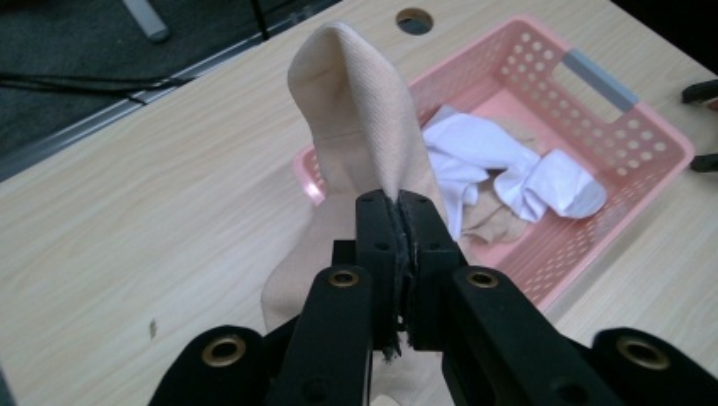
Question: The spot at pixel [476, 107] is less than 1000 mm from camera, true? Reply YES or NO.
Answer: YES

Question: What is the distance between the camera and the spot at pixel [222, 170] (mm)? No need to be exact.
Answer: about 383 mm

Question: Order the spot at pixel [480, 203] and the spot at pixel [527, 347] by distance to the camera: which is closest?
Answer: the spot at pixel [527, 347]

Question: Please report the distance between the lens and the spot at pixel [473, 163]. In mm, please. No need to be exact.
Answer: about 359 mm

Question: I want to know how far the spot at pixel [104, 217] is from the camera. In mm, please. No need to be exact.
Answer: about 359 mm

Question: Where along the depth axis is the spot at pixel [92, 340], counting from the camera (mm)? No need to be exact.
Answer: about 317 mm

